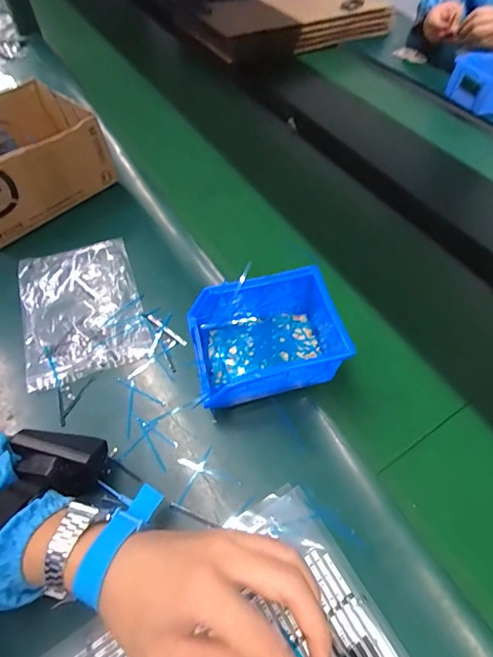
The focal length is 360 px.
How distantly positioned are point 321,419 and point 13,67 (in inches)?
40.47

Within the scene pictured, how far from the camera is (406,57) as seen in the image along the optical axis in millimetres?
894

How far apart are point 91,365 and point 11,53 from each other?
35.24 inches

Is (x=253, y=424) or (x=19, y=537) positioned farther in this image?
(x=253, y=424)

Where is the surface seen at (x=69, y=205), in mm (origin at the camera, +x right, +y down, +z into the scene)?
(-254, -177, 531)

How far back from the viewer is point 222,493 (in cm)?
32.7

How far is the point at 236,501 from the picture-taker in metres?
0.323

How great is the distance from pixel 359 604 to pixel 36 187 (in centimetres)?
57.5

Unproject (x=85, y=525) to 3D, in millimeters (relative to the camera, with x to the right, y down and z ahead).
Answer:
(-112, 138, 262)

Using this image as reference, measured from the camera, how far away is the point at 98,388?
38.7 cm

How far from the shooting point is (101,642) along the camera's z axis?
0.277 meters

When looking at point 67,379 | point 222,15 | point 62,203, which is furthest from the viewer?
point 222,15

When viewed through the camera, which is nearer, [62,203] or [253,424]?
[253,424]

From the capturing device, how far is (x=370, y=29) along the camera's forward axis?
0.950m

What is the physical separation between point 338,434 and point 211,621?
192mm

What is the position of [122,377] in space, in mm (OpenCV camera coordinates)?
(-131, 52, 392)

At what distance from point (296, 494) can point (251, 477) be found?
43mm

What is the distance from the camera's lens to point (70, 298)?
0.448 m

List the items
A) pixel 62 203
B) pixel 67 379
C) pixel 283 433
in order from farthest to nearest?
pixel 62 203
pixel 67 379
pixel 283 433

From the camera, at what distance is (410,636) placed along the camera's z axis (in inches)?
10.76

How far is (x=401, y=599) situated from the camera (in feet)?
0.929

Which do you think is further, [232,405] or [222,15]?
[222,15]

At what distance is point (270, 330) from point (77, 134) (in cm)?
36.2
